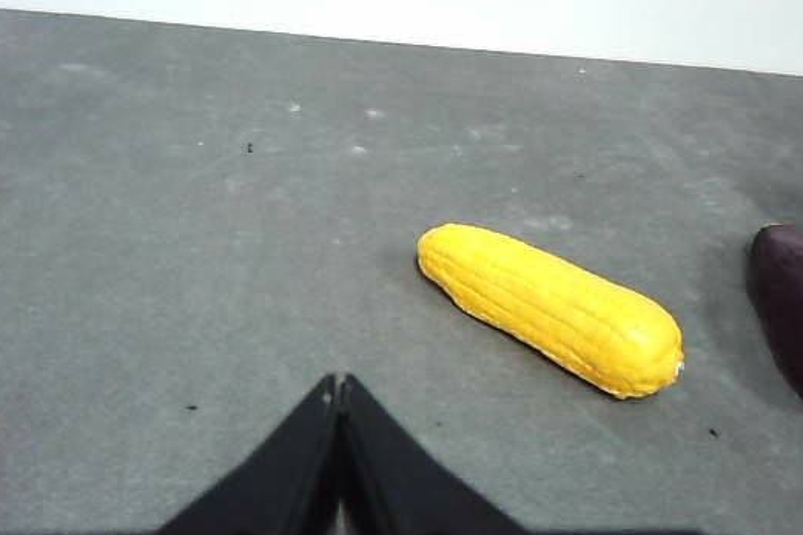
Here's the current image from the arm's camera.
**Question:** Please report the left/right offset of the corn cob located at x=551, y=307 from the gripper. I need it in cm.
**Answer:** Right by 9.4 cm

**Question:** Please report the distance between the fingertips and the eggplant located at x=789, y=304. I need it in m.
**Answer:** 0.307 m

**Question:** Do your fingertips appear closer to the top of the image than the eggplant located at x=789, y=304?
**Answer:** No

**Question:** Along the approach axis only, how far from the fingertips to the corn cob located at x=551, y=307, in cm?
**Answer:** 16.7 cm

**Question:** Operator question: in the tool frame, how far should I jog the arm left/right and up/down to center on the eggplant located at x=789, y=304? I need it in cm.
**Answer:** Right by 22.1 cm; down by 7.1 cm

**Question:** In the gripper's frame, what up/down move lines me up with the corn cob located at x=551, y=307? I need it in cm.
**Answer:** Down by 5.8 cm

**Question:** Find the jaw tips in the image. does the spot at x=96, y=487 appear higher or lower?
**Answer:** Lower

